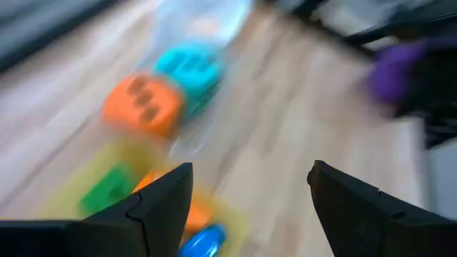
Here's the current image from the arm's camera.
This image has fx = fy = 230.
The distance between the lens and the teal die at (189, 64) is 12.3 inches.
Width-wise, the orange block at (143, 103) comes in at 3.2 inches.
